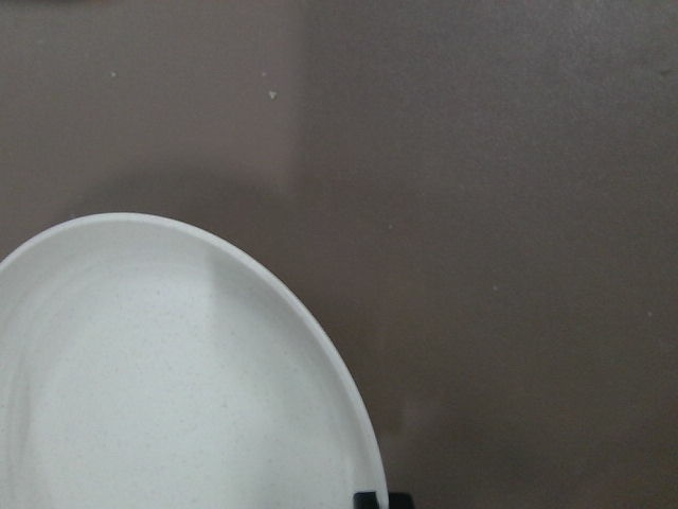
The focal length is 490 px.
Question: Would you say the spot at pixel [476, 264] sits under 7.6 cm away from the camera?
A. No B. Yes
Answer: A

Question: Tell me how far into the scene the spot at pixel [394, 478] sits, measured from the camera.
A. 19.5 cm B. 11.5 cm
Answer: A

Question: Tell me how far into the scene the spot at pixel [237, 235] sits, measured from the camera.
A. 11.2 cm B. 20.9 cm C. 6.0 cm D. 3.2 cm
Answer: B

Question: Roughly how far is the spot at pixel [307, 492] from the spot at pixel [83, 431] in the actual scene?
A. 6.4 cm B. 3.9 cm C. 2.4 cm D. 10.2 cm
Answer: D

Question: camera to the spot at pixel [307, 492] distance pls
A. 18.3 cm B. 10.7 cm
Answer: A

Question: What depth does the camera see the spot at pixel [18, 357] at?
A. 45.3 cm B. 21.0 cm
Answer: B

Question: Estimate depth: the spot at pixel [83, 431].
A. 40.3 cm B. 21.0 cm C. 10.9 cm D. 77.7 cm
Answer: B

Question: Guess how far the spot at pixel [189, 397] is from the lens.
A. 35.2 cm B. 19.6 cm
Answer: B

